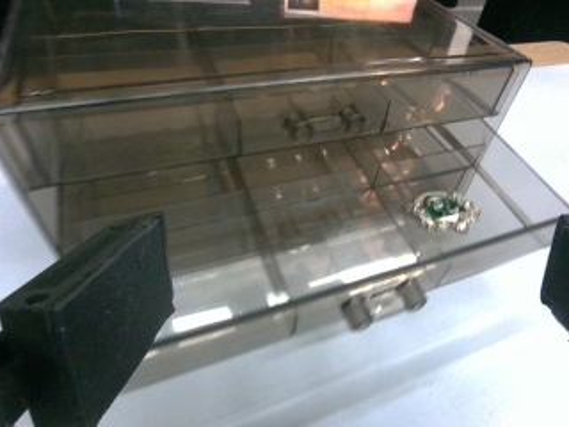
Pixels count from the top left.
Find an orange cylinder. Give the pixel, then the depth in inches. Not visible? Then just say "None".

None

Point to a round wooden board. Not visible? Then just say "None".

None

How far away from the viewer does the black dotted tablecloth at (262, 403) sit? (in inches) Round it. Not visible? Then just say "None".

None

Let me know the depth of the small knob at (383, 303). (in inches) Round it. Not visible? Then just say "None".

6 in.

